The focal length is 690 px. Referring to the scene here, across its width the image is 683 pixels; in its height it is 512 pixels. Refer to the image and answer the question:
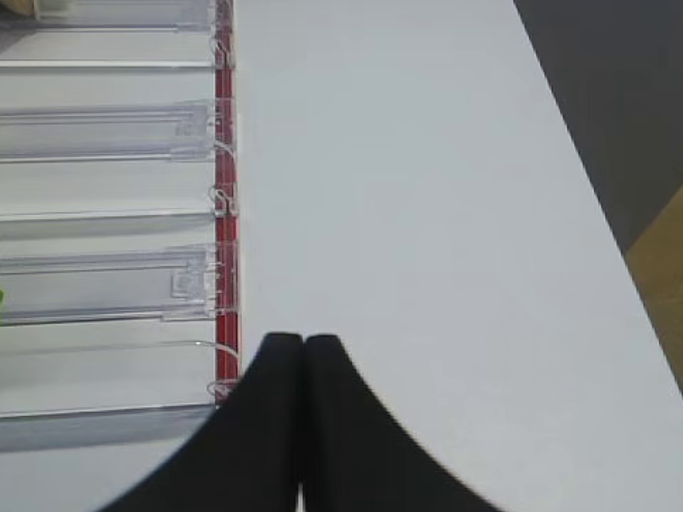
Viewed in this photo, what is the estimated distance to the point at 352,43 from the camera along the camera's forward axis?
17.55 inches

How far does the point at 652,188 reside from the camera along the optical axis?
1022 millimetres

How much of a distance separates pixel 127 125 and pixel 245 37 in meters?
0.10

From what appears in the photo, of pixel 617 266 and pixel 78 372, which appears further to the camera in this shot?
pixel 617 266

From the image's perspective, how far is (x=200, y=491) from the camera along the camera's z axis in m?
0.07

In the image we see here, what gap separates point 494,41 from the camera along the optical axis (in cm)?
45.8

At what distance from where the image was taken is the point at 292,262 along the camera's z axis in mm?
342

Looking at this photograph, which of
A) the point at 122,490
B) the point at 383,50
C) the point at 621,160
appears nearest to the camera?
the point at 122,490

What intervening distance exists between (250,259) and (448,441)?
0.413 ft

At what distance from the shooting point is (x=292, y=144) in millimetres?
388

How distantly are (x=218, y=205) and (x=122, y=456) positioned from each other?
134 millimetres

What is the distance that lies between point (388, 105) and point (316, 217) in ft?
0.32

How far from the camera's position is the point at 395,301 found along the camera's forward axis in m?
0.33

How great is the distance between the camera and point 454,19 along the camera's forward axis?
0.47 m

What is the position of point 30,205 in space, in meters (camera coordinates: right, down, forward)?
(-0.160, -0.026, 0.348)

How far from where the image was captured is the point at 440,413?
304 mm

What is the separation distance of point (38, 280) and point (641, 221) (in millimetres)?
986

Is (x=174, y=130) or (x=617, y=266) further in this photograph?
(x=174, y=130)

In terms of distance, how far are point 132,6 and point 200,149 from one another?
5.52 inches

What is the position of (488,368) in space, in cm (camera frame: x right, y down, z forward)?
(6.6, 5.1, 31.9)

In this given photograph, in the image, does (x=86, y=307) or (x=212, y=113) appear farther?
(x=212, y=113)

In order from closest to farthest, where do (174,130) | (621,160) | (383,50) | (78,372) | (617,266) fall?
(78,372) → (617,266) → (174,130) → (383,50) → (621,160)

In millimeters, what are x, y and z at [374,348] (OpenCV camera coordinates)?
(15, 42, 319)
